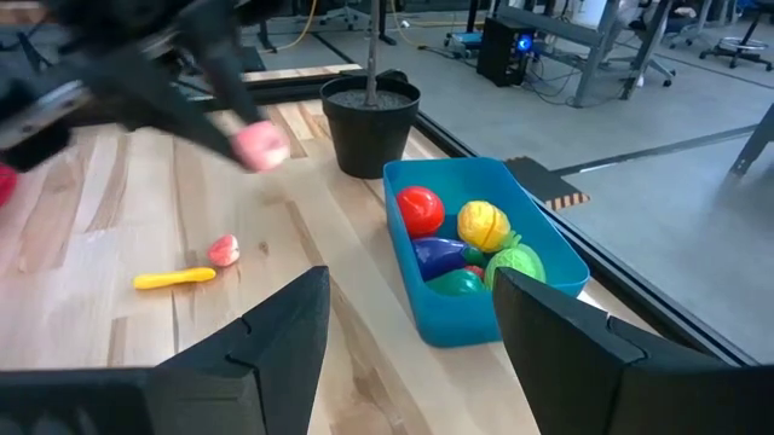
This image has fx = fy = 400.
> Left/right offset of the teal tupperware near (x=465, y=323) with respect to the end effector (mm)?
47 right
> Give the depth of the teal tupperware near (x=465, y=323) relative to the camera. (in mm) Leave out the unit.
281
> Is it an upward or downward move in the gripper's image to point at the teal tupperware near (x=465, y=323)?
down
